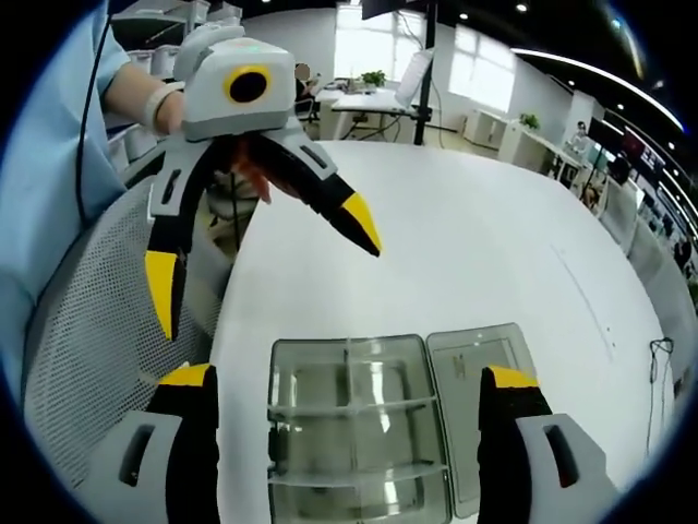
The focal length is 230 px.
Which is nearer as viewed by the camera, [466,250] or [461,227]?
[466,250]

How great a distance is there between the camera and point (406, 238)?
31.6 cm

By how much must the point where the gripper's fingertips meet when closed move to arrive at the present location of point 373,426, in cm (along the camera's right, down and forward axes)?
(1.5, 6.9, 3.0)

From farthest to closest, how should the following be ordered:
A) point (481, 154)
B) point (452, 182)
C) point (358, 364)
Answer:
point (481, 154) > point (452, 182) > point (358, 364)

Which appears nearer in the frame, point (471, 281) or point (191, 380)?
point (191, 380)

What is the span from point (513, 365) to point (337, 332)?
0.18 metres

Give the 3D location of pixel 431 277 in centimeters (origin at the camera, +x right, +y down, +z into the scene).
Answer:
(9.9, 1.3, 26.9)

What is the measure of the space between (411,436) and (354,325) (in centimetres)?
12.0

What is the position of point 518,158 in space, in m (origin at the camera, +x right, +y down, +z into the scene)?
(2.556, -1.639, 2.520)

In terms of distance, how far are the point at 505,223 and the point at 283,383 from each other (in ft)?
1.48

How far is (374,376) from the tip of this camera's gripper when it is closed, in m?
0.07

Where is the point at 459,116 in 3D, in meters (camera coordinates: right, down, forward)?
(2.221, -3.050, 3.555)

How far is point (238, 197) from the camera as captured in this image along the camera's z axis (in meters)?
0.95

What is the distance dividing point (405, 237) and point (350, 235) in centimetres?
17.5

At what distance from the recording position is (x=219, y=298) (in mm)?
244

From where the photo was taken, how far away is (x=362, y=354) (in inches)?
7.37

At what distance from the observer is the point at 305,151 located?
0.489ft

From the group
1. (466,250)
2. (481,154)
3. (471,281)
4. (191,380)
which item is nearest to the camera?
(191,380)

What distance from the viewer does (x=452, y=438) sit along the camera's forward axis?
12.5 centimetres

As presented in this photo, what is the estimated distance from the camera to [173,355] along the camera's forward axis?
0.18 meters

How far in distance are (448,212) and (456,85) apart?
478.8cm

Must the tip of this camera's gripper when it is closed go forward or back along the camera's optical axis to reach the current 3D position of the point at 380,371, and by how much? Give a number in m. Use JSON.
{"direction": "forward", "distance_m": 0.064}

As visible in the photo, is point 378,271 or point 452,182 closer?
point 378,271

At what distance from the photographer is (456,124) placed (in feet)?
12.20

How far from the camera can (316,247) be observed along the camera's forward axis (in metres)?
0.30

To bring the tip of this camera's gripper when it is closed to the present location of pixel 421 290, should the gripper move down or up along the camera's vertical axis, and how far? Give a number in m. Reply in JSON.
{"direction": "up", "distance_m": 0.034}

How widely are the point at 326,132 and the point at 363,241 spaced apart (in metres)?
2.68
